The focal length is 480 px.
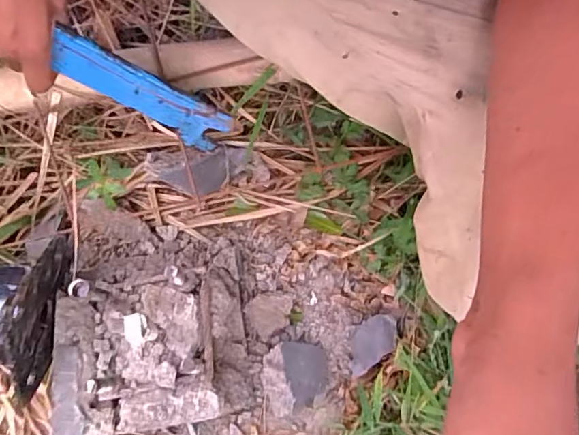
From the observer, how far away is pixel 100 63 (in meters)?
0.463

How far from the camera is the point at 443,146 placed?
376mm

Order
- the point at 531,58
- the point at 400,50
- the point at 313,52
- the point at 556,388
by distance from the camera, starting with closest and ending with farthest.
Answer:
the point at 556,388
the point at 531,58
the point at 400,50
the point at 313,52

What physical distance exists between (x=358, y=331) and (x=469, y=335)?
44.2 centimetres

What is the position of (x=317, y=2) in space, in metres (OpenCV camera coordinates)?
(0.021, -0.163, 0.364)

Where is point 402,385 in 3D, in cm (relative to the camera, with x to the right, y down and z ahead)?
(15.3, 22.6, 64.6)

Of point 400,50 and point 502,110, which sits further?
point 400,50

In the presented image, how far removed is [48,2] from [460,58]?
34.2 cm

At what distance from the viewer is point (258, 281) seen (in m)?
0.663

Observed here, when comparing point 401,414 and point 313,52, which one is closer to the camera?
point 313,52

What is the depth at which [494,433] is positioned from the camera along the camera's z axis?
190mm

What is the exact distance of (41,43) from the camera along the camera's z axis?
16.59 inches

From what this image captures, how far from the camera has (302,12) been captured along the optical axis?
0.376 meters

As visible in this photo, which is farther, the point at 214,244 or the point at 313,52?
the point at 214,244

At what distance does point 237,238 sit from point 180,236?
0.079m

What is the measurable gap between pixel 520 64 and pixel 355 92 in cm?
16.0

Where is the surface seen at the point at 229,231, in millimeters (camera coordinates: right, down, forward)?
(-85, 20, 681)

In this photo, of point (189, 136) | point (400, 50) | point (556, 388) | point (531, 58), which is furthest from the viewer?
point (189, 136)

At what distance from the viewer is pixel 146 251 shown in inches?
25.81

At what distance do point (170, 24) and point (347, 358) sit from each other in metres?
0.519

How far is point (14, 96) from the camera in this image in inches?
21.92

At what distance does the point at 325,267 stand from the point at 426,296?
14.6 cm

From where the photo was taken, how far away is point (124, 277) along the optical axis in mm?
602
